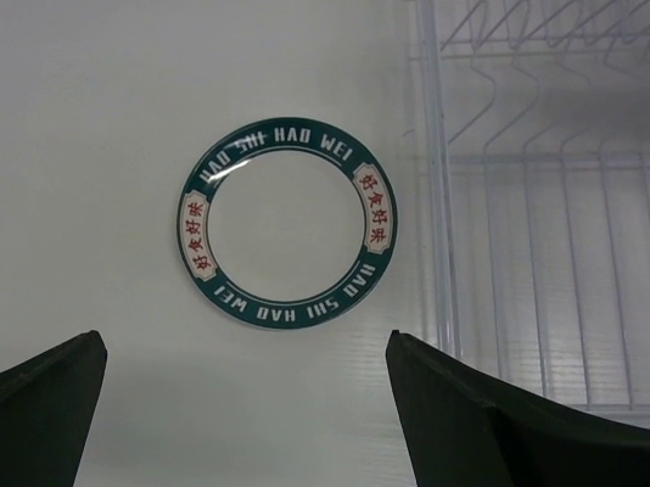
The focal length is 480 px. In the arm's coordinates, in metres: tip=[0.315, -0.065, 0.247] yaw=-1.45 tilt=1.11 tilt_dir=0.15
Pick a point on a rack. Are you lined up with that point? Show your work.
Rack: at (537, 76)
Where the gripper would land if lowered straight down: (273, 375)
Gap right in the picture: about 0.233 m
Gap up in the picture: about 0.254 m
Picture right, in the arm's axes = (cos(yaw), sin(yaw)) = (cos(-1.45), sin(-1.45)) = (0.121, -0.993)
Picture up, in the arm's axes = (-sin(yaw), cos(yaw)) = (0.993, 0.121)
Move = gap right * picture right + gap up * picture up = 0.233 * (0.121, -0.993) + 0.254 * (0.993, 0.121) = (0.280, -0.201) m
Target = tip + move = (0.315, -0.065) + (0.280, -0.201) = (0.595, -0.266) m
Length of the move = sqrt(0.280^2 + (-0.201)^2) = 0.345 m
Lined up (within 0.02 m)? 0.345 >= 0.02, so no
